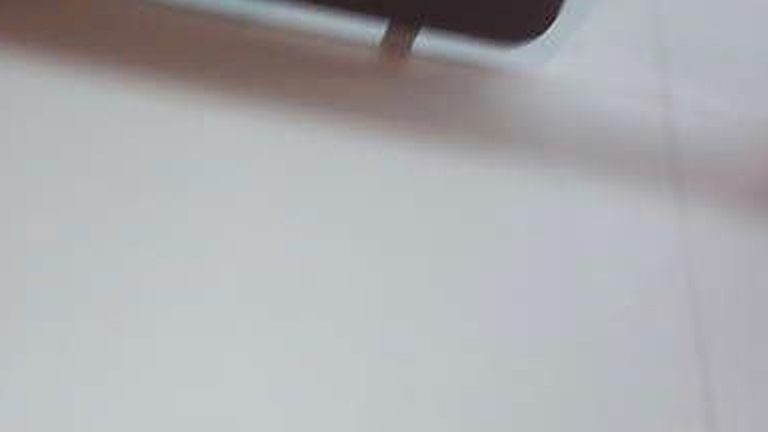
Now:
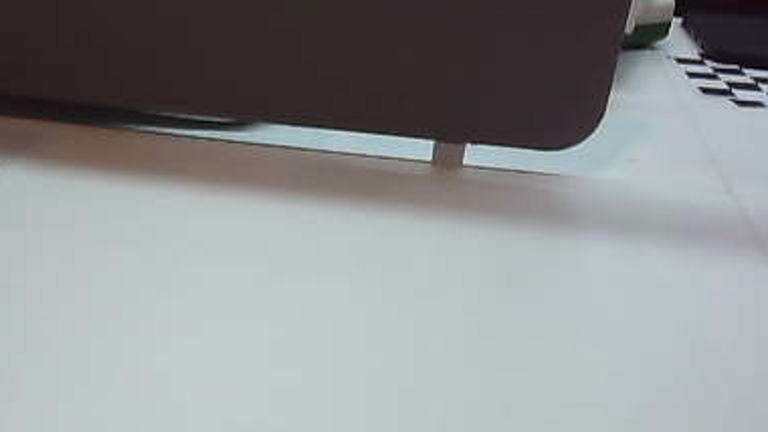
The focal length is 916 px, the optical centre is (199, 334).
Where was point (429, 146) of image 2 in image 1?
[381, 27]
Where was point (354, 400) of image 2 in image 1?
[282, 390]
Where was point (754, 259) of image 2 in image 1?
[669, 198]
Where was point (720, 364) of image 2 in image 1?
[610, 341]
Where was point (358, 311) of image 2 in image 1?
[293, 272]
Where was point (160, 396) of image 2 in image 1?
[108, 387]
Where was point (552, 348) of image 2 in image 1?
[465, 320]
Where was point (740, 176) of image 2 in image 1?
[681, 71]
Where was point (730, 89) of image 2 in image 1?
out of view
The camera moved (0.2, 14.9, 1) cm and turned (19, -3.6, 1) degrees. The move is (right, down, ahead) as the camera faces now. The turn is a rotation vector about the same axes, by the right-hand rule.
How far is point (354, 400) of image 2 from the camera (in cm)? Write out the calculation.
In image 1: (282, 390)
Lens distortion: small
Corrected for the turn = (282, 390) rotated by (-19, 3.6, -1) degrees = (354, 713)
Disparity in y = 713 - 400 = 313 px
Pixels from centre = 713 - 334 = 379 px
Depth = (focal length × move down - pixels from centre × move ahead) / disparity = (916 × 14.9 - 379 × 1) / 313 = (13648.4 - 379) / 313 = 13269.4 / 313 = 42.4 cm
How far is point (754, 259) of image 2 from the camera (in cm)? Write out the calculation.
In image 1: (669, 198)
Lens distortion: small
Corrected for the turn = (669, 198) rotated by (-19, 3.6, -1) degrees = (747, 496)
Disparity in y = 496 - 259 = 237 px
Pixels from centre = 496 - 334 = 162 px
Depth = (focal length × move down - pixels from centre × move ahead) / disparity = (916 × 14.9 - 162 × 1) / 237 = (13648.4 - 162) / 237 = 13486.4 / 237 = 56.9 cm
